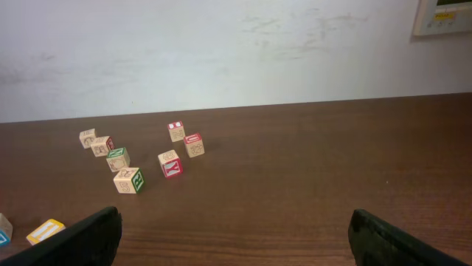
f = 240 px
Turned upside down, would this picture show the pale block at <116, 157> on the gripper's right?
yes
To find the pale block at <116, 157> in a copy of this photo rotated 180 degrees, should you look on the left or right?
right
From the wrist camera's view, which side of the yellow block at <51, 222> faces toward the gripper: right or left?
right
